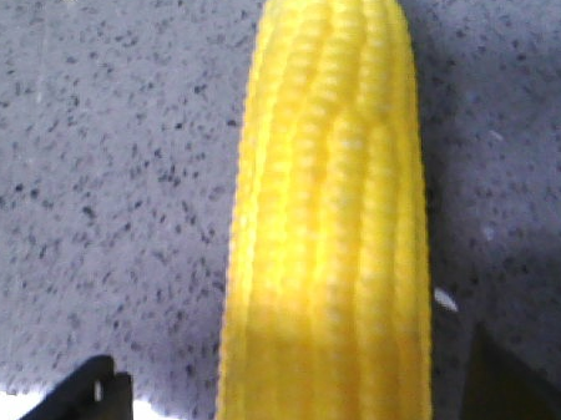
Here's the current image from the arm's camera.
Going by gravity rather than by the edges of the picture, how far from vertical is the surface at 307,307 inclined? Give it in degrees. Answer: About 85 deg.
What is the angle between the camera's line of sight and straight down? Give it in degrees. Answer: About 8 deg.
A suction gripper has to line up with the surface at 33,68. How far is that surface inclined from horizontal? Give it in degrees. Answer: About 0 deg.
